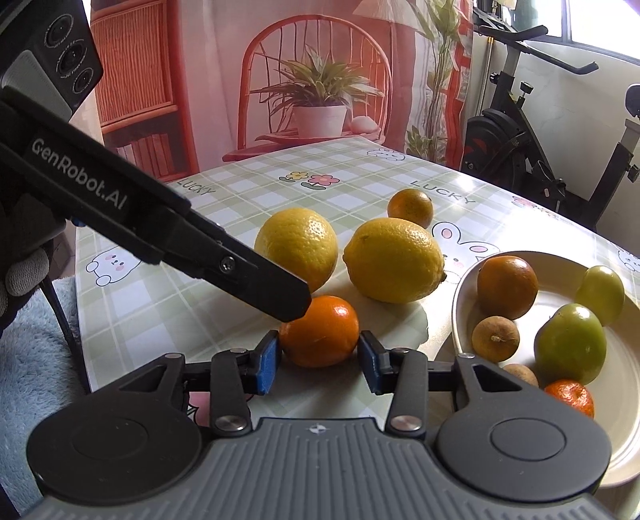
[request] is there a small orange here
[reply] Yes
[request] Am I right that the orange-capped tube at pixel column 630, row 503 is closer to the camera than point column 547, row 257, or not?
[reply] No orange-capped tube in view, so I can't say.
